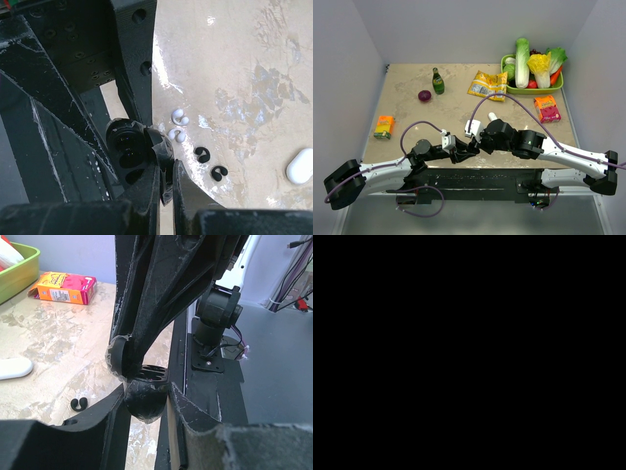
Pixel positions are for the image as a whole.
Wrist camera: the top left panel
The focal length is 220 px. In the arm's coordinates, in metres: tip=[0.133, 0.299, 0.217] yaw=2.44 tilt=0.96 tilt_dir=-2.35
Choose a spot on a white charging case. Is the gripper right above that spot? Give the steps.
White charging case: pixel (303, 166)
Where the gripper would land: (153, 158)
Gap right in the picture: about 0.245 m
Gap up in the picture: about -0.012 m
Picture right, in the arm's axes = (cos(yaw), sin(yaw)) = (cos(2.44), sin(2.44)) = (-0.764, 0.645)
Picture up, in the arm's axes = (-sin(yaw), cos(yaw)) = (-0.645, -0.764)
Move = gap right * picture right + gap up * picture up = 0.245 * (-0.764, 0.645) + (-0.012) * (-0.645, -0.764) = (-0.179, 0.167) m
Target = tip + move = (0.133, 0.299) + (-0.179, 0.167) = (-0.046, 0.466) m
Distance to move = sqrt((-0.179)^2 + 0.167^2) = 0.245 m
Lined up (within 0.02 m)? 0.245 >= 0.02, so no
